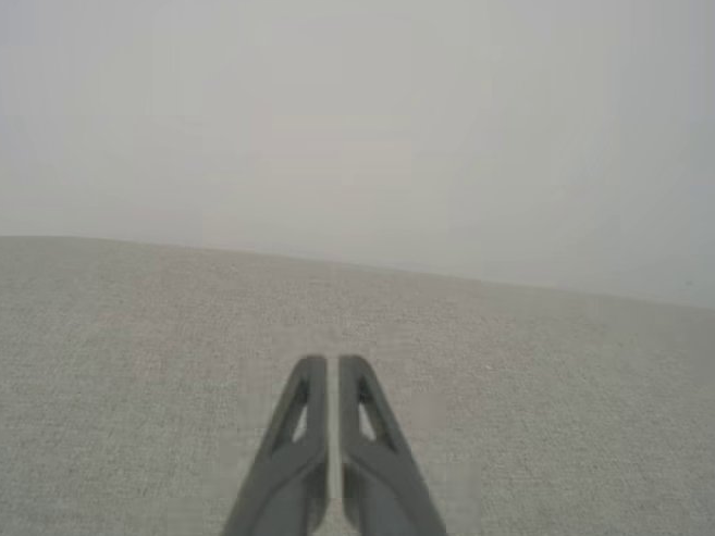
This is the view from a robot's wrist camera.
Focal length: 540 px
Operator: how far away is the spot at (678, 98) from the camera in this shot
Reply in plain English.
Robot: About 25.6 in from the camera.
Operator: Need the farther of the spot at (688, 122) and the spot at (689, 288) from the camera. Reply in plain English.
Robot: That would be the spot at (689, 288).
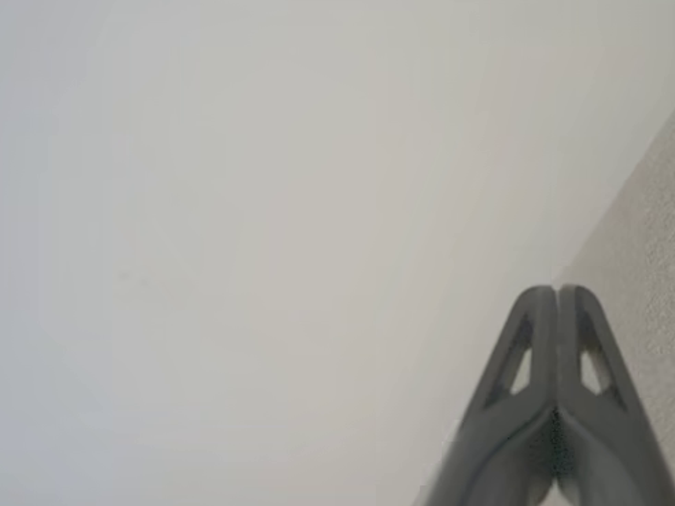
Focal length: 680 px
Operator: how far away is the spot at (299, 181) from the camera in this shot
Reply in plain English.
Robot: About 27.6 in from the camera.
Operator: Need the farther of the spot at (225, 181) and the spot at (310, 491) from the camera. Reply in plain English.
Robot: That would be the spot at (310, 491).
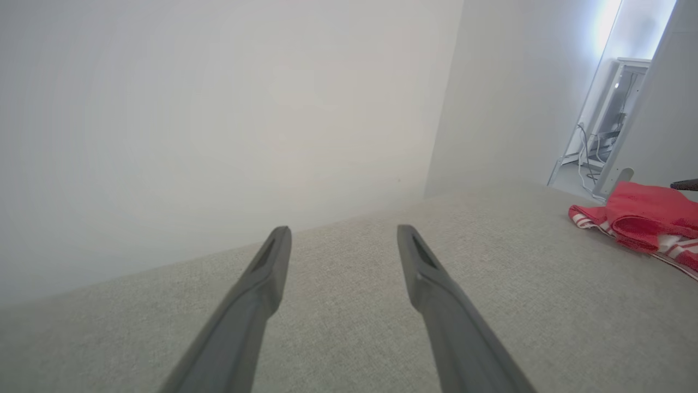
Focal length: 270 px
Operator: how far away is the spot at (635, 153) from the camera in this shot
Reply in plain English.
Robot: About 38.3 in from the camera.
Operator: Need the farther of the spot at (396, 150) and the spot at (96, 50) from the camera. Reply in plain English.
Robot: That would be the spot at (396, 150).
